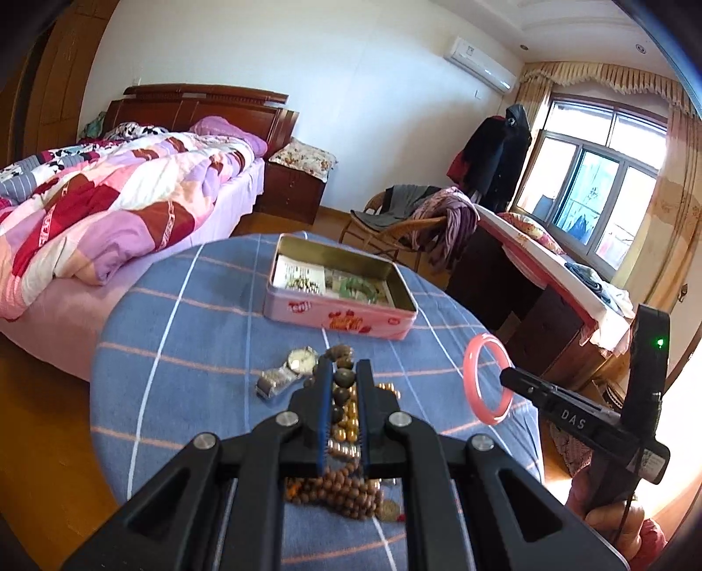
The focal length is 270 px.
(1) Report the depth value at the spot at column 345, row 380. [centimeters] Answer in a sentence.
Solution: Along the camera's viewing axis, the spot at column 345, row 380 is 12.4 centimeters out.
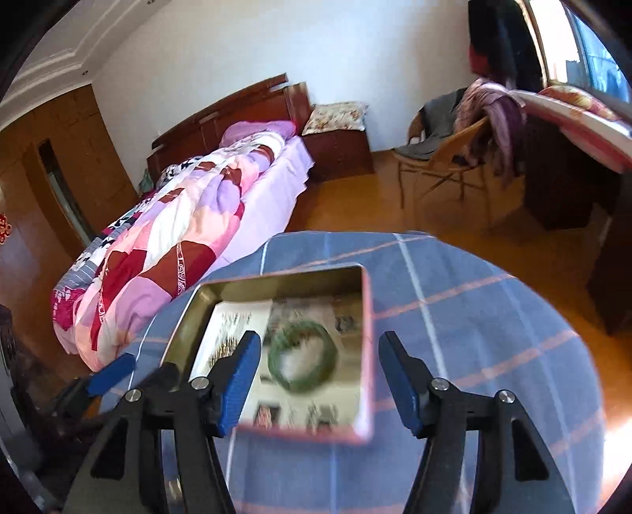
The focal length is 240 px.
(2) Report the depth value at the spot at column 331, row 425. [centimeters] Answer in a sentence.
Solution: Along the camera's viewing axis, the spot at column 331, row 425 is 15.9 centimeters out.
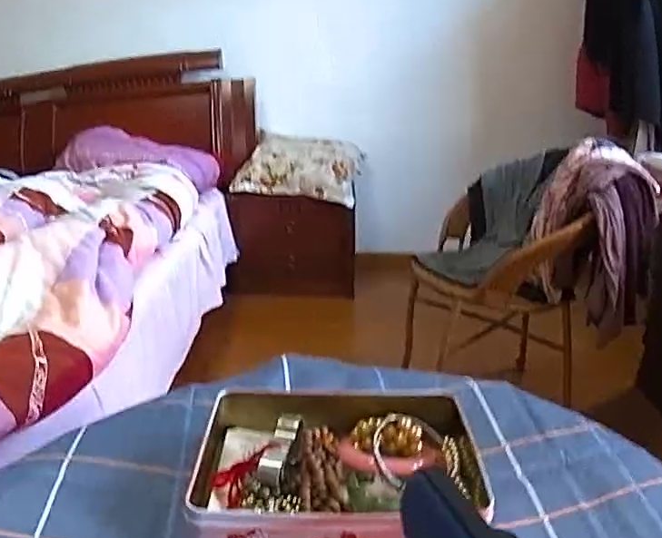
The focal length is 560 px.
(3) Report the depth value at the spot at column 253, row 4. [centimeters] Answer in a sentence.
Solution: Along the camera's viewing axis, the spot at column 253, row 4 is 233.5 centimeters out.
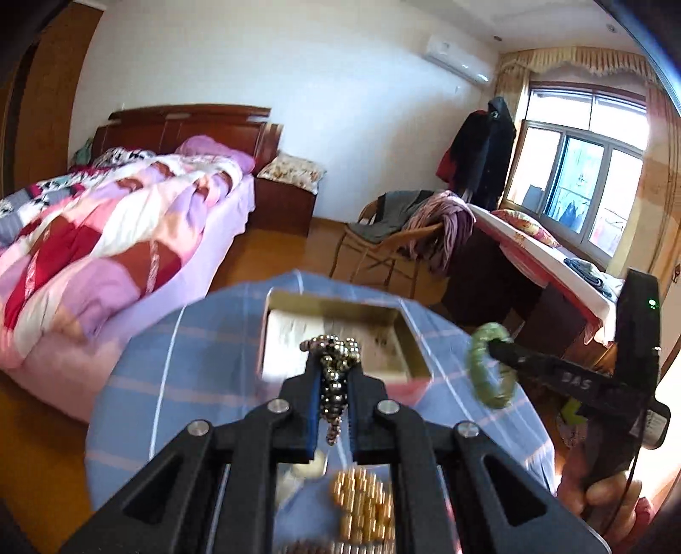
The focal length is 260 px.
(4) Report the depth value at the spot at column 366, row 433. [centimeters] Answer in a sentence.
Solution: Along the camera's viewing axis, the spot at column 366, row 433 is 6.7 centimeters out.
